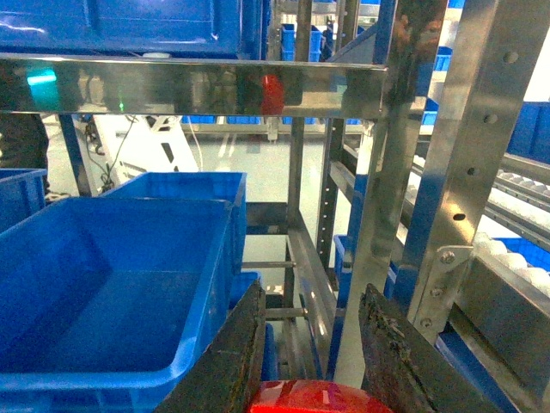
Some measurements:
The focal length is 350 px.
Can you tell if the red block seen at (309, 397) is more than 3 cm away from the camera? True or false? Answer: true
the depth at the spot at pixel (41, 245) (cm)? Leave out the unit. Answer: 57.8
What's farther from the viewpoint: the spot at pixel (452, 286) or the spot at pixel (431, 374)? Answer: spot at pixel (452, 286)
